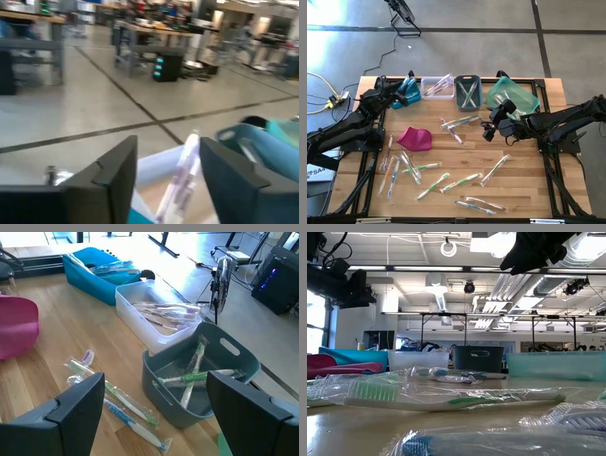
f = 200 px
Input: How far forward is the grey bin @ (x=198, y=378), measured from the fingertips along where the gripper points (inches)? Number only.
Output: 9.3
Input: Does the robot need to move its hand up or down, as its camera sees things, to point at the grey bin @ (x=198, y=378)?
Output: down
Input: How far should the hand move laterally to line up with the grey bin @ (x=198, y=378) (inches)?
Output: right: 3.9
